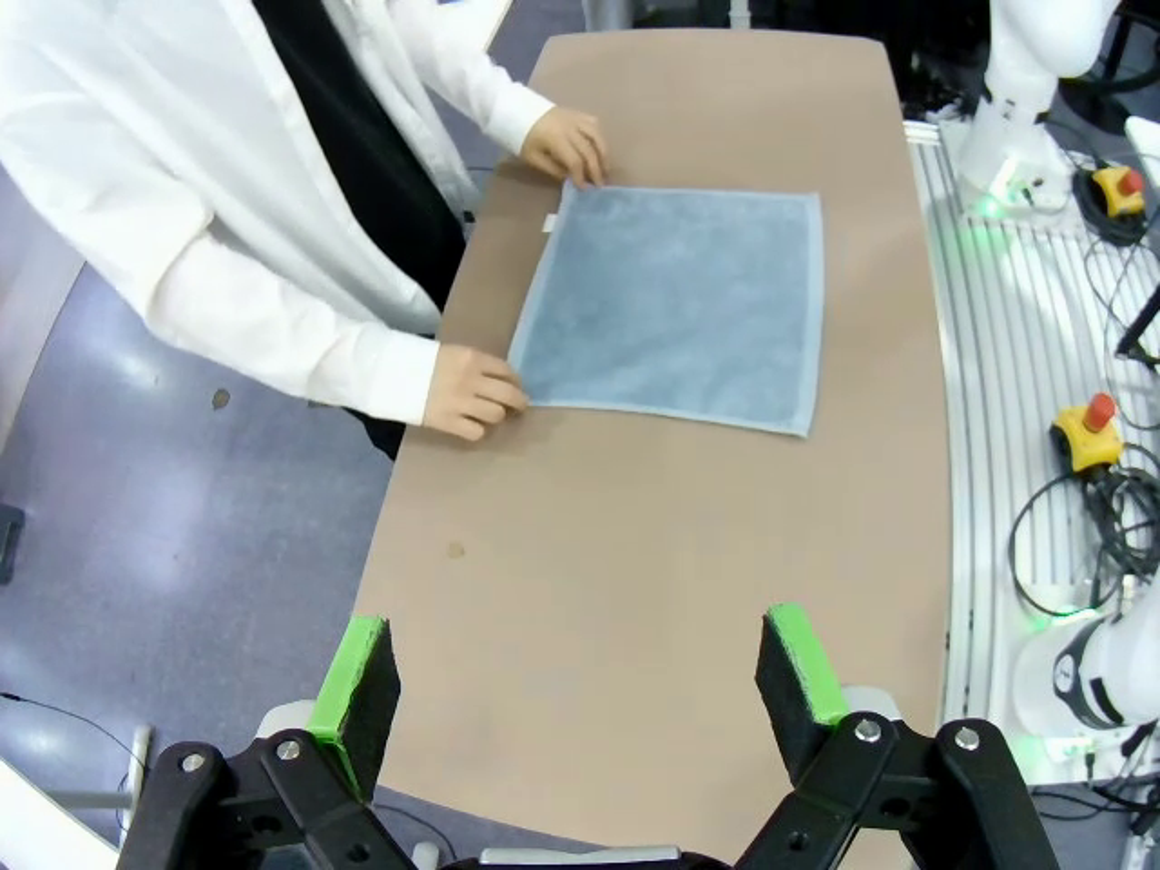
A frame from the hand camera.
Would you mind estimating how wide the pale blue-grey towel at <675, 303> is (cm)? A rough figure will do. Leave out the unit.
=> 35
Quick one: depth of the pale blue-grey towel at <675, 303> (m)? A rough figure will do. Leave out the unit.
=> 0.74
